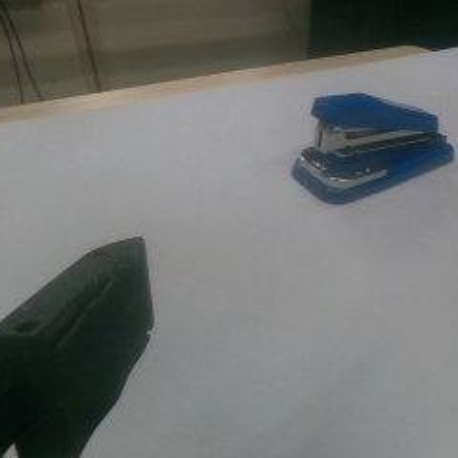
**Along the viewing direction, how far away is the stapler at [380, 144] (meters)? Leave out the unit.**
0.301

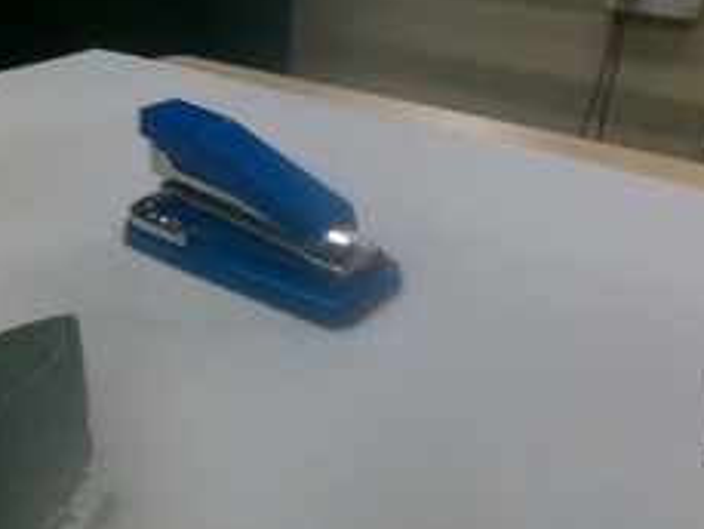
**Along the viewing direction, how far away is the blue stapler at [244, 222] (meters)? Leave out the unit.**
0.288

